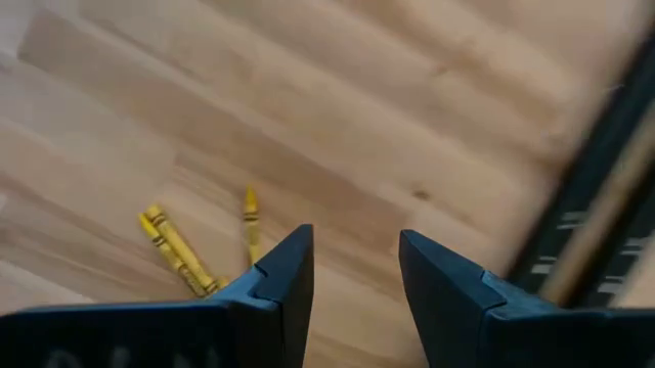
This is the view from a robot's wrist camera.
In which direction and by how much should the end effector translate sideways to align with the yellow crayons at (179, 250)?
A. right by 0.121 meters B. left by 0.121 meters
B

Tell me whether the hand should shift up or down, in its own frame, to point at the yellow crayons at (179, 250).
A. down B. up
A

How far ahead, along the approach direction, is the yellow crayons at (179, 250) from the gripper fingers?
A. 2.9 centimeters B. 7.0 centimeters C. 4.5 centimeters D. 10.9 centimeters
D

